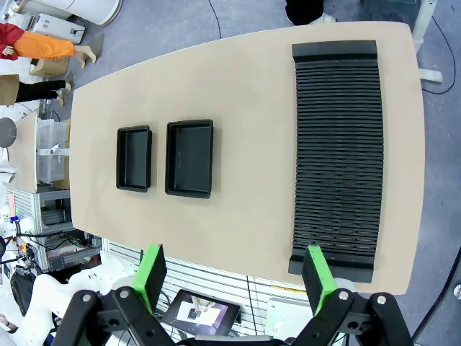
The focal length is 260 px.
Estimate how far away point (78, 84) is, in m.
2.37
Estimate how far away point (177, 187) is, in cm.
68.6
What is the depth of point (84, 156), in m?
0.89
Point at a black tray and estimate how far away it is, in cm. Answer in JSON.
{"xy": [189, 138], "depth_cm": 66.2}
